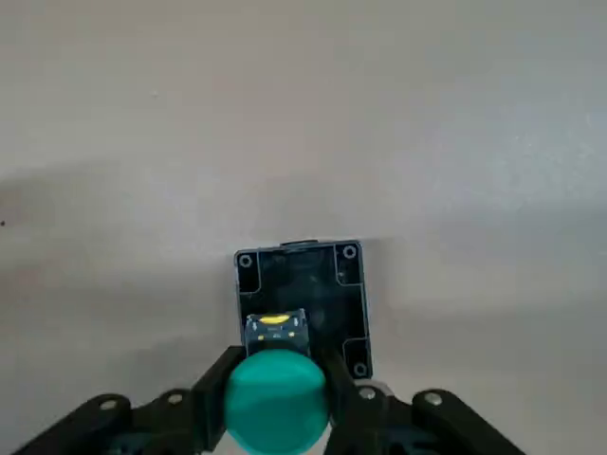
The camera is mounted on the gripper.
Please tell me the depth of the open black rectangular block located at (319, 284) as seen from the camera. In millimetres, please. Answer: Roughly 199 millimetres.
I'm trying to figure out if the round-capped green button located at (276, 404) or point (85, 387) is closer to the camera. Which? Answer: The round-capped green button located at (276, 404).
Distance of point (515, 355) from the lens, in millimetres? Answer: Roughly 218 millimetres.
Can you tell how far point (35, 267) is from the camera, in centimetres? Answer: Roughly 24.8 centimetres.
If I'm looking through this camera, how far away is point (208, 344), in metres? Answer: Roughly 0.236 metres.
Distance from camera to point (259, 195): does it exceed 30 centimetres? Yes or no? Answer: No.
